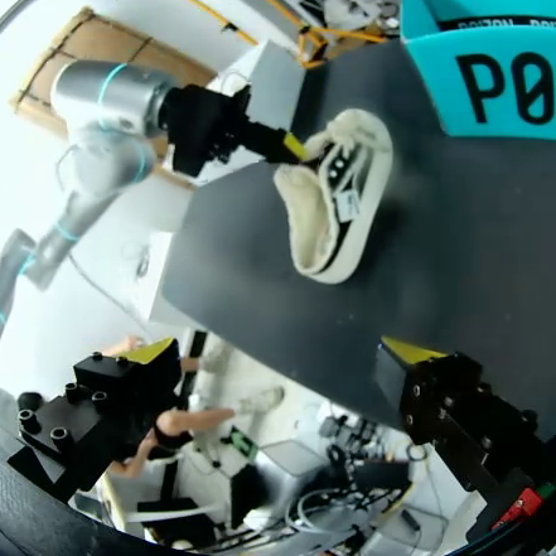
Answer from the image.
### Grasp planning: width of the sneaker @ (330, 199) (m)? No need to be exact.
0.14

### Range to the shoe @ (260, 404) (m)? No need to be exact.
1.18

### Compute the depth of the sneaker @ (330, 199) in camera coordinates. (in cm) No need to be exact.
29

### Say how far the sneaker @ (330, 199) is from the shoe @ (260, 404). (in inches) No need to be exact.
49

